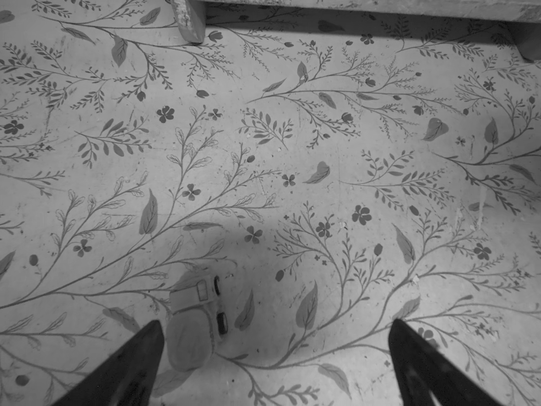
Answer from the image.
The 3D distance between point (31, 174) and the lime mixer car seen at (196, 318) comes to 7.3 inches.
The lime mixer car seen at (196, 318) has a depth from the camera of 5.3 inches.
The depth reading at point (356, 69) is 9.6 inches.
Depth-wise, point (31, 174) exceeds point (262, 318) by 1.0 inches.
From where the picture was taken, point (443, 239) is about 7.5 inches away.
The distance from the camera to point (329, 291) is 6.8 inches.
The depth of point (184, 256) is 7.0 inches.
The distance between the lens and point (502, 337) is 6.6 inches.
